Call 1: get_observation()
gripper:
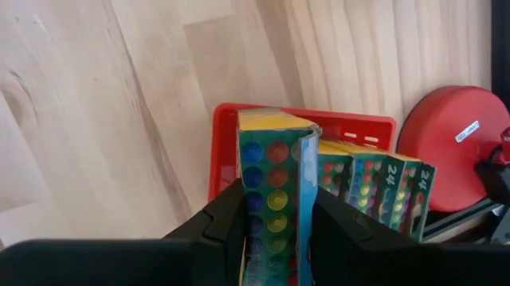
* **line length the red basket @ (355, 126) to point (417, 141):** 10.6 cm.
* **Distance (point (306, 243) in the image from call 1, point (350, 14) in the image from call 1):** 23.9 cm.
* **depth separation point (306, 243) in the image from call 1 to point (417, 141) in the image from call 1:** 18.6 cm.
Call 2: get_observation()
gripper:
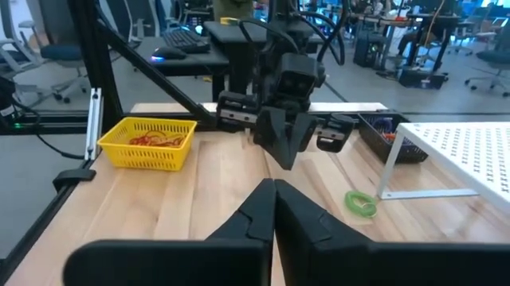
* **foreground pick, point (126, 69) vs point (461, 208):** Point (461, 208).
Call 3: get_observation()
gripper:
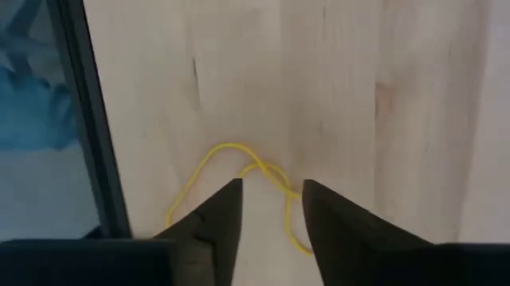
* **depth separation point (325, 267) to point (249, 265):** 7.9 cm.
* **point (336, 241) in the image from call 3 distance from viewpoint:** 7.4 cm.
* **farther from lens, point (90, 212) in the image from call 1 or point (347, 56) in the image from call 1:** Point (347, 56) in the image from call 1.
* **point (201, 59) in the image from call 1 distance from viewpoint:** 21.8 cm.
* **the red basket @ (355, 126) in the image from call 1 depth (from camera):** 21.3 cm.
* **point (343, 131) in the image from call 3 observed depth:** 13.8 cm.
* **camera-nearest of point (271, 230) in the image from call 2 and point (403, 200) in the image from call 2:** Point (271, 230) in the image from call 2.
